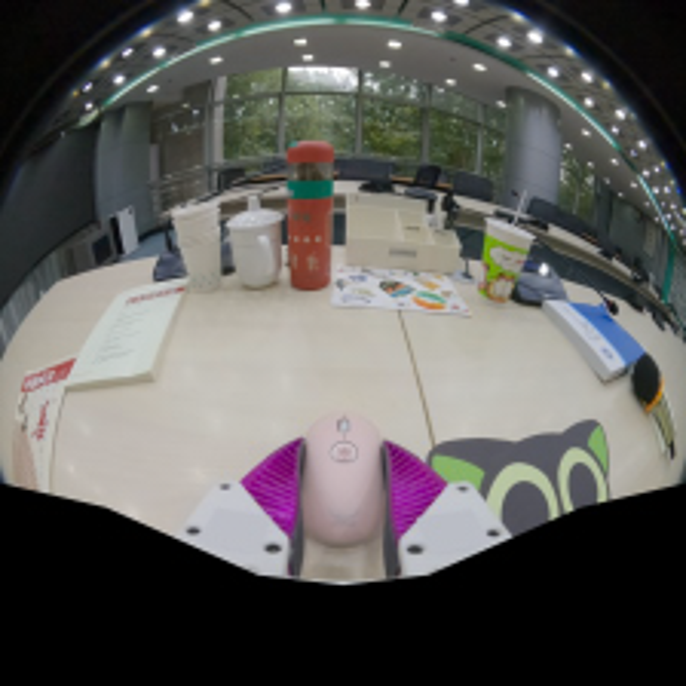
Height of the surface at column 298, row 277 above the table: 2.0 cm
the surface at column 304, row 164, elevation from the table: 18.7 cm
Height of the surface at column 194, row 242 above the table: 8.7 cm
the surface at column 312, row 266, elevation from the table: 3.9 cm
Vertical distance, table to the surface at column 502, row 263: 7.8 cm
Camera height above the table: 19.6 cm
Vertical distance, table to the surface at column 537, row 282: 3.6 cm
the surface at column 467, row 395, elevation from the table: 0.0 cm
